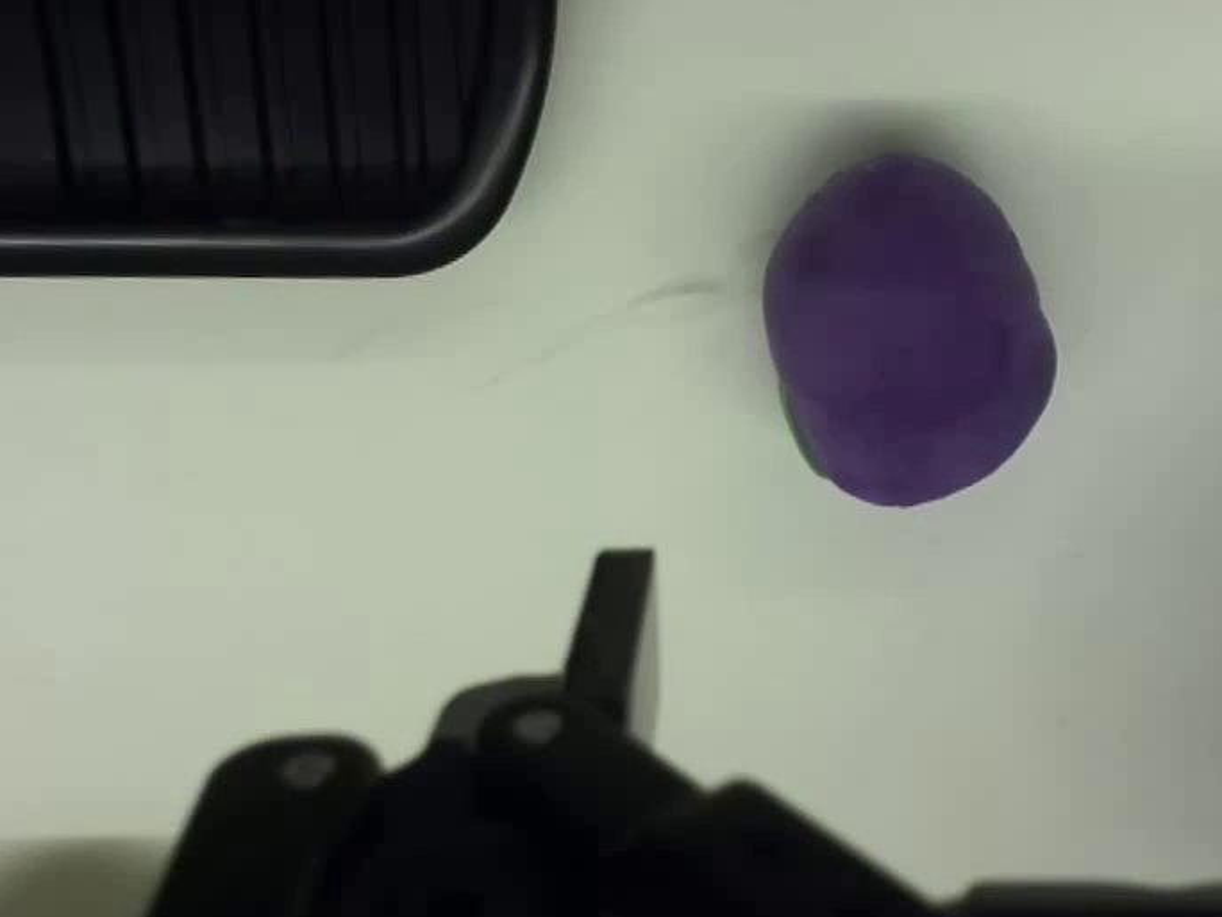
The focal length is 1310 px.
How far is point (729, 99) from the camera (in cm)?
35.0
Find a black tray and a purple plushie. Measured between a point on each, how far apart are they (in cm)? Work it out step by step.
Black tray: at (38, 29), depth ≈ 33.5 cm
Purple plushie: at (904, 315), depth ≈ 31.9 cm
Gap across the image ≈ 23.2 cm
Depth gap = 33.5 - 31.9 = 1.6 cm
Total distance = √(gap across the image² + depth gap²) = √(23.2² + 1.6²) = 23.3 cm
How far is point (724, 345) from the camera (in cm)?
37.1
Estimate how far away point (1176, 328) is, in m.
0.375
